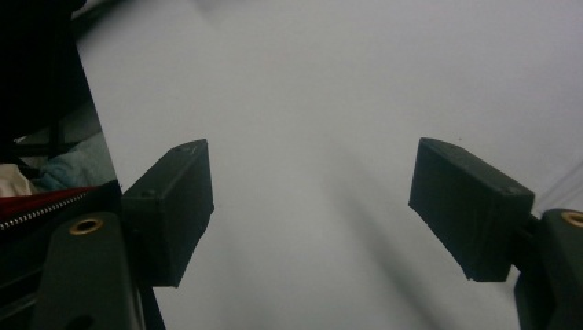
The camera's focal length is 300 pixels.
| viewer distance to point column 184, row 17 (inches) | 11.8 |
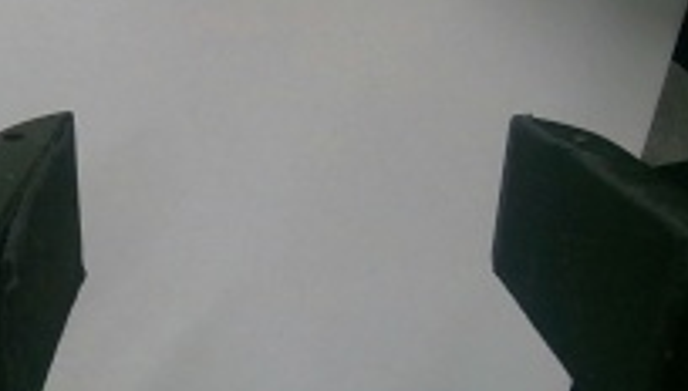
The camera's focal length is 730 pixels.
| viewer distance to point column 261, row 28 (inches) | 10.5 |
